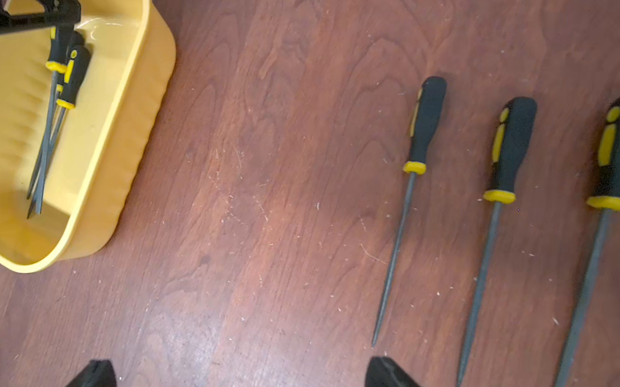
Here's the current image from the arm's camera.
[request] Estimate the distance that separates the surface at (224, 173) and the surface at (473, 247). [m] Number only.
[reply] 0.183
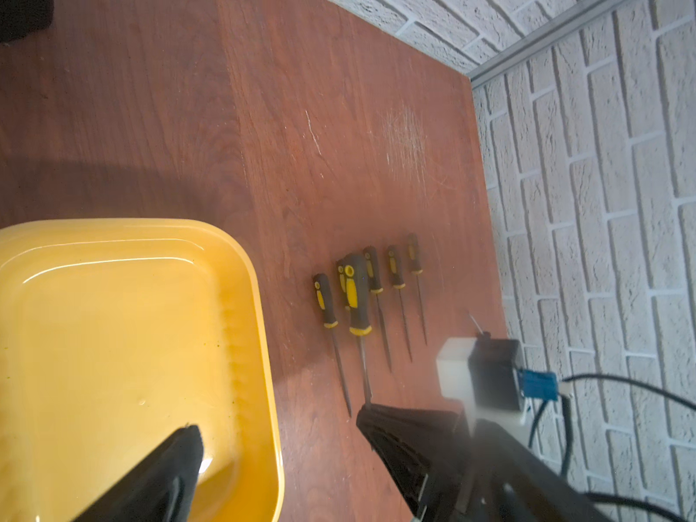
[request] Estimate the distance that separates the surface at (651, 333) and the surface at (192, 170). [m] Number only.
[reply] 0.807
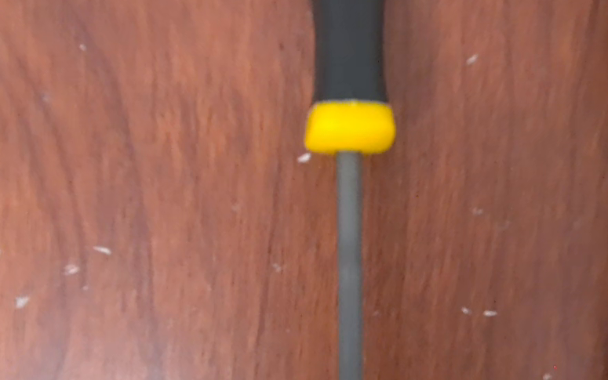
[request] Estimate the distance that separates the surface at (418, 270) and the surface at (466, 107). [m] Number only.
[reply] 0.026
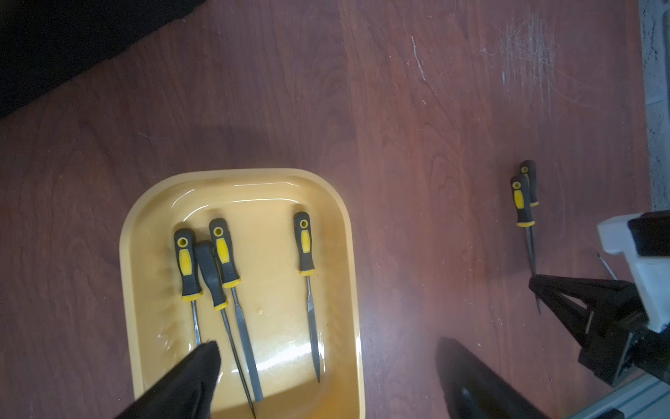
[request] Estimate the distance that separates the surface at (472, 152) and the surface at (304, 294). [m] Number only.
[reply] 0.284
